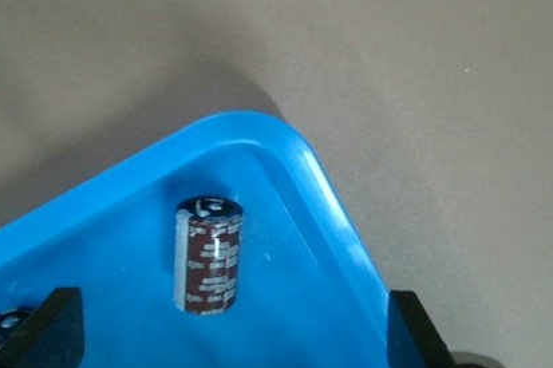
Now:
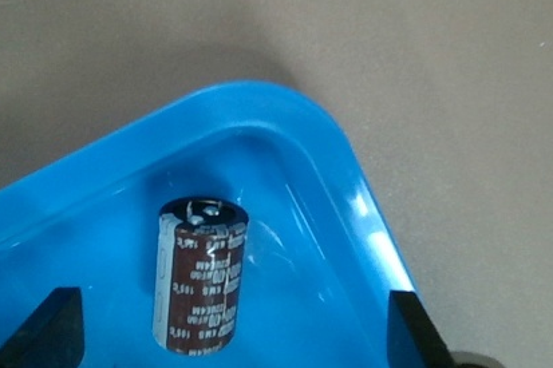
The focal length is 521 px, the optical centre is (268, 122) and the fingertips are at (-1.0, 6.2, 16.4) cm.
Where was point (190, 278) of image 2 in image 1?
[200, 256]
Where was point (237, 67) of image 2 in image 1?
[228, 98]
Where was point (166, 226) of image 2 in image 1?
[181, 219]
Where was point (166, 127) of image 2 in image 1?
[179, 147]
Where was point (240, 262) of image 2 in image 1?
[237, 244]
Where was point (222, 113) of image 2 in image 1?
[218, 134]
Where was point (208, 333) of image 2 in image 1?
[215, 298]
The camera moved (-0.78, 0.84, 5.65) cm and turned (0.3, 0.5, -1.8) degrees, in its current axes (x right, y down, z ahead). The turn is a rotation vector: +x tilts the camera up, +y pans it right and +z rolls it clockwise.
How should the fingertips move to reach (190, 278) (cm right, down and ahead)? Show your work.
In image 1: (200, 256)
Lens distortion: small
Corrected for the turn = (200, 256) rotated by (-0.3, -0.5, 1.8) degrees = (191, 257)
Shift in y = 257 - 278 = -21 px
Pixels from centre = 257 - 122 = 135 px
Depth = (focal length × move down - pixels from centre × move ahead) / shift = (521 × 0.84 - 135 × 5.65) / (-21) = (437.64 - 762.75) / (-21) = -325.11 / (-21) = 15.5 cm
Right of the camera = (x - centre x) × depth / focal length = (190 - 268) × 15.5 / 521 = -2.3 cm
Down from the camera = (y - centre y) × depth / focal length = (278 - 122) × 15.5 / 521 = 4.6 cm
Offset = (right, down, depth) - fingertips = (-2.3, 4.6, 15.5) - (-1.0, 6.2, 16.4) = (-1.3, -1.6, -0.9) cm
If I closed now, would that point be between the fingertips? maybe
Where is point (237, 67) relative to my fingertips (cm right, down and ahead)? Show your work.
In image 1: (228, 98)
Lens distortion: small
Corrected for the turn = (228, 98) rotated by (-0.3, -0.5, 1.8) degrees = (224, 99)
Shift in y = 99 - 67 = 32 px
Pixels from centre = 99 - 122 = -23 px
Depth = (focal length × move down - pixels from centre × move ahead) / shift = (521 × 0.84 - (-23) × 5.65) / 32 = (437.64 - (-129.95)) / 32 = 567.59 / 32 = 17.7 cm
Right of the camera = (x - centre x) × depth / focal length = (237 - 268) × 17.7 / 521 = -1.1 cm
Down from the camera = (y - centre y) × depth / focal length = (67 - 122) × 17.7 / 521 = -1.9 cm
Offset = (right, down, depth) - fingertips = (-1.1, -1.9, 17.7) - (-1.0, 6.2, 16.4) = (-0.1, -8.1, 1.3) cm
If I closed now, would that point be between the fingertips? no
